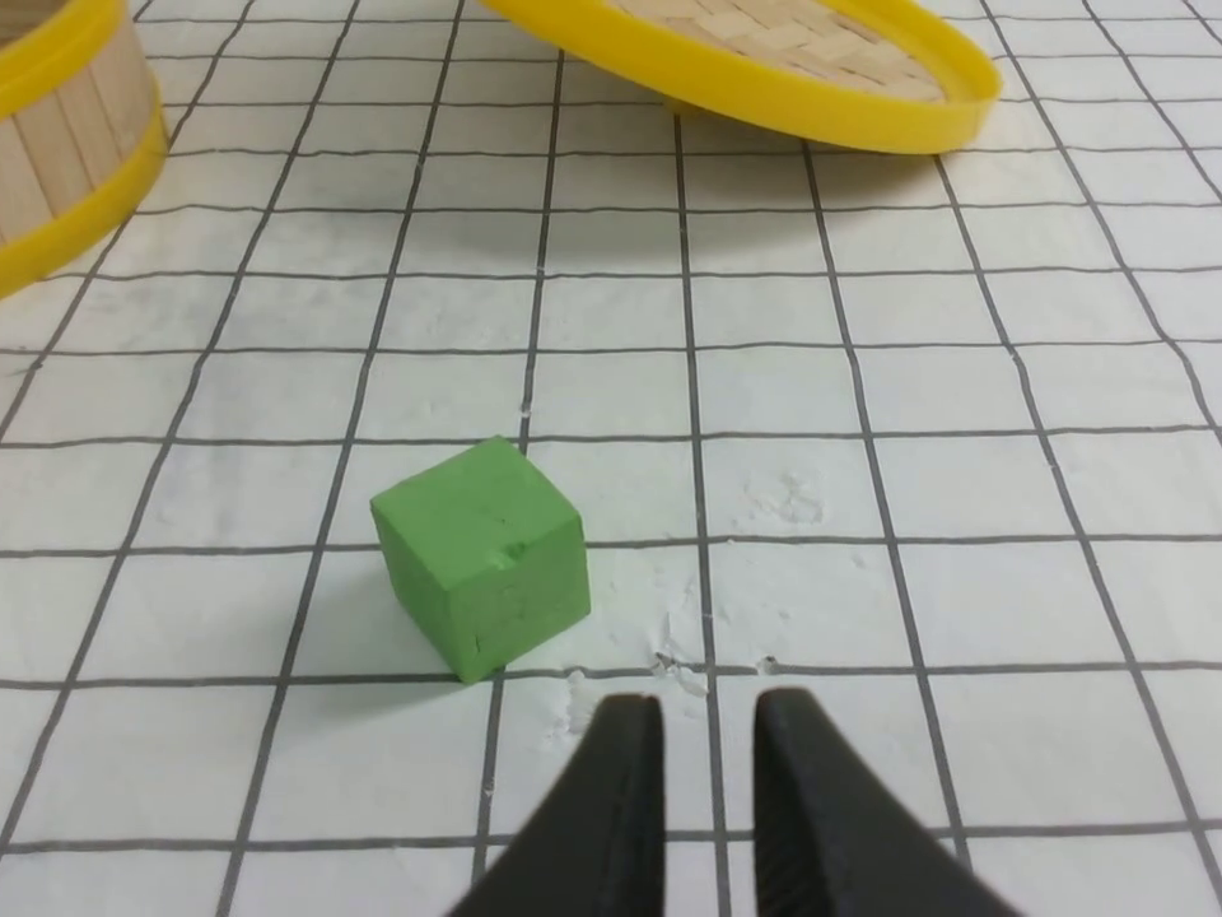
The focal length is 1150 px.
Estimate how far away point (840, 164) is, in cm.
43.2
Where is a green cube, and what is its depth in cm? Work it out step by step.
Position in the image: (477, 524)
Opposite edges: (436, 467), (538, 643)
Span in the image = √((538 − 436)² + (643 − 467)²) = 203 px
Actual span ≈ 4.6 cm
Depth = focal length × actual span / span in the image = 1150 × 4.6 / 203 = 26.1 cm
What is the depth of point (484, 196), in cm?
41.5
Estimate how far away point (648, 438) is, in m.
0.32
